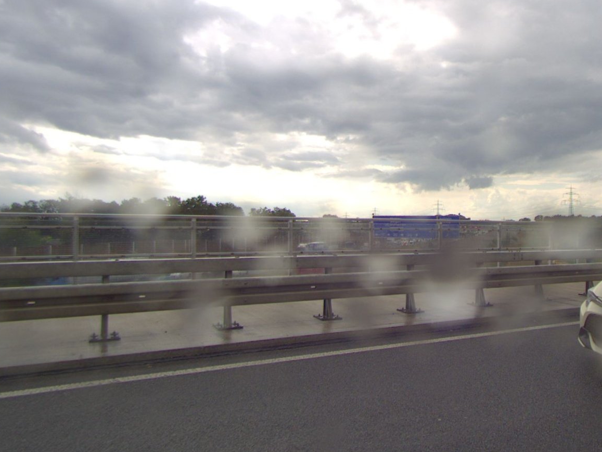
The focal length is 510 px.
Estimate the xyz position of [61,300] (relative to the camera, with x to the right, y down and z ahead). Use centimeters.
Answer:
(-237, 71, 560)

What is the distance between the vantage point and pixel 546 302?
7.57m

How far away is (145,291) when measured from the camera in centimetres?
593

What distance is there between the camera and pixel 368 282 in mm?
6857

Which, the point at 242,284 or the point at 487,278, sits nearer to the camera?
the point at 242,284

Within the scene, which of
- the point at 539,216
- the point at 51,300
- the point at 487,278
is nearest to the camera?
the point at 51,300

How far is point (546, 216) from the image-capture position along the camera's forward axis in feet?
41.8

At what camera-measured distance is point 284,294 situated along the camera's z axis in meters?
6.42

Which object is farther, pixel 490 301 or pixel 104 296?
pixel 490 301

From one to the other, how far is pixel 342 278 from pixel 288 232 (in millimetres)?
3493

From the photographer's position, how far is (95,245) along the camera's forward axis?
9028 mm

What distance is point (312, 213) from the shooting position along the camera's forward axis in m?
10.3

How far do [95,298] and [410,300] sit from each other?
4.13 m

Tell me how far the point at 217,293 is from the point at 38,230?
4.04 m

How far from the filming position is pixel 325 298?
22.5ft

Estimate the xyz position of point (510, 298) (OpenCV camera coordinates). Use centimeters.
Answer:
(337, 112, 785)

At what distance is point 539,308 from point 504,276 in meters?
0.68

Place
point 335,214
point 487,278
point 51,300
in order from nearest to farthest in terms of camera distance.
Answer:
point 51,300 < point 487,278 < point 335,214

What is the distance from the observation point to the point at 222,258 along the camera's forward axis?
6394 millimetres

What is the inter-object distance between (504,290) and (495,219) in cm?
372

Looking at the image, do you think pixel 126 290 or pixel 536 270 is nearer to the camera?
pixel 126 290

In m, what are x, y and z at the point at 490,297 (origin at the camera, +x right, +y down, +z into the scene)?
(3.11, 1.12, 8.07)

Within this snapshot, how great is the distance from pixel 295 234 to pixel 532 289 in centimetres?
456
